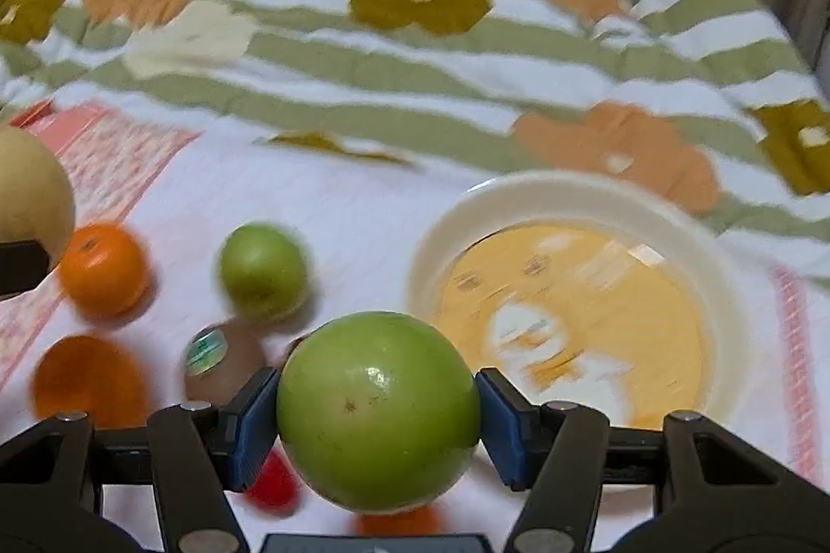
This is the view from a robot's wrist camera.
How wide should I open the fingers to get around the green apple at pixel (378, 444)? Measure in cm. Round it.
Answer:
Around 4 centimeters.
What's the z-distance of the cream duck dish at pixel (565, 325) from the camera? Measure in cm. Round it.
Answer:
Around 30 centimeters.
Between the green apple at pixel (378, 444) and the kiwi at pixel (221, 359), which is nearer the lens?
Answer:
The green apple.
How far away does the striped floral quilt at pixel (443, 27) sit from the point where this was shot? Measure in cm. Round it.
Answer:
Around 86 centimeters.
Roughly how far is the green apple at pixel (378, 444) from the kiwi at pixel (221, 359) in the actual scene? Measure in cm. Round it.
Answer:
Around 16 centimeters.
